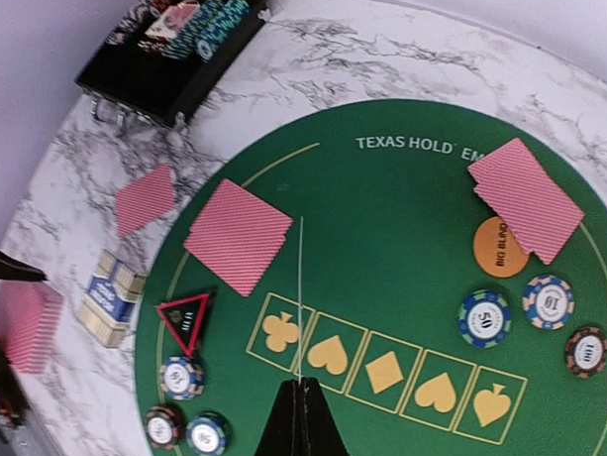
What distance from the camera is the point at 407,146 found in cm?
28.7

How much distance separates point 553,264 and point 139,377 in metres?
0.40

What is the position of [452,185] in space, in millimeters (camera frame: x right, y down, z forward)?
(124, -35, 266)

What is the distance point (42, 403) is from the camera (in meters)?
0.33

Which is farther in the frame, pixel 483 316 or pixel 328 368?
pixel 328 368

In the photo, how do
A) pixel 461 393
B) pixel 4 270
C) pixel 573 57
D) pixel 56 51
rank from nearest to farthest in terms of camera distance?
1. pixel 4 270
2. pixel 461 393
3. pixel 573 57
4. pixel 56 51

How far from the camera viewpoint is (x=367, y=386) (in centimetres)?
24.1

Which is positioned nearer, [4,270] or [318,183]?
[4,270]

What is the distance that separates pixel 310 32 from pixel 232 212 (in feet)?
0.78

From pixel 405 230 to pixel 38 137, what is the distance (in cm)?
62.5

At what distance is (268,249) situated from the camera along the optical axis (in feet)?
0.97

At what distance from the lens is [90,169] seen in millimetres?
414

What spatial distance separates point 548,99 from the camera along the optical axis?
260 millimetres

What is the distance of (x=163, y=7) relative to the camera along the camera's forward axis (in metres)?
0.44

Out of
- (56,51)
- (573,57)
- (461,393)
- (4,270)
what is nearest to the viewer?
(4,270)

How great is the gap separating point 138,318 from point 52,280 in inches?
7.40

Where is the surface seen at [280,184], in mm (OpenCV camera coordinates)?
(-21, -40, 312)

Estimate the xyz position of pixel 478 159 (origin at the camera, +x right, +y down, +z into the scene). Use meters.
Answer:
(0.152, -0.059, 0.265)

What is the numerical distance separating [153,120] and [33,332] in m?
0.27

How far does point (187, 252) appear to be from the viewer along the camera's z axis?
322 mm

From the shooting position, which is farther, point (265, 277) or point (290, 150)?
point (290, 150)

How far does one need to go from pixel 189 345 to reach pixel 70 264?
233 mm

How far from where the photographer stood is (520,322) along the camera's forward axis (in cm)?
22.0
